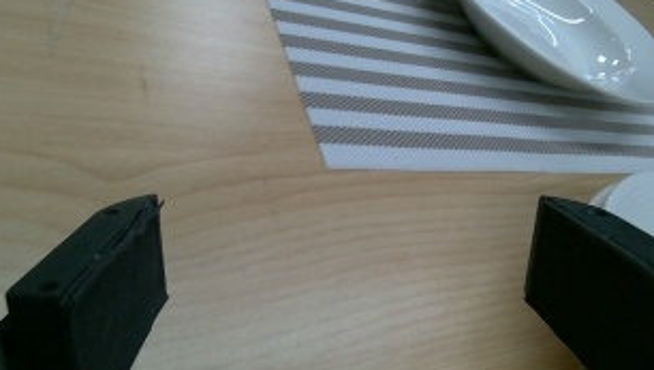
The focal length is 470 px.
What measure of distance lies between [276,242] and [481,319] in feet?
0.290

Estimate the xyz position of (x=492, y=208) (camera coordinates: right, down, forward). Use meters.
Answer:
(0.082, 0.012, 0.233)

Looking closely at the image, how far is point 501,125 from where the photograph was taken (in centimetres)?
28.6

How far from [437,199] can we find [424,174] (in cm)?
1.5

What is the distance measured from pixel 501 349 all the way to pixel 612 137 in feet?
0.740

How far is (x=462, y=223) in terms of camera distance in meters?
0.217

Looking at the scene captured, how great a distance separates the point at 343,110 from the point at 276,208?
7.6 centimetres

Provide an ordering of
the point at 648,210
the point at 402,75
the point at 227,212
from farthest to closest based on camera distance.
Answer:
the point at 402,75, the point at 648,210, the point at 227,212

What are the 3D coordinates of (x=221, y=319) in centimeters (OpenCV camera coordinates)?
(-3.4, 4.3, 14.5)

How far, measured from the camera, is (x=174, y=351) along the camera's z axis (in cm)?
13.3

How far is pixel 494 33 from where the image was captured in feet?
1.008

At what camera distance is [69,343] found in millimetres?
61

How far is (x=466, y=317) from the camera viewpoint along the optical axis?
0.185m

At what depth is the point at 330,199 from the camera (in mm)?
193

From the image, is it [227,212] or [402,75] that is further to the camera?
[402,75]

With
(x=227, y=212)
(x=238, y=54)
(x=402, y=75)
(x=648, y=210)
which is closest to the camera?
(x=227, y=212)

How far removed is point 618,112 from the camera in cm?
36.8

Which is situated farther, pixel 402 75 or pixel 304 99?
pixel 402 75

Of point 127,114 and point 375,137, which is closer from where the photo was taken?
point 127,114

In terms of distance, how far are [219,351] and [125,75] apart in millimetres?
120

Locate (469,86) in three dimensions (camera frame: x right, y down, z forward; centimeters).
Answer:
(8.9, -6.2, 29.8)

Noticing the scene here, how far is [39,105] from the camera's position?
0.541ft

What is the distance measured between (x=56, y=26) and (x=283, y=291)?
0.147 meters
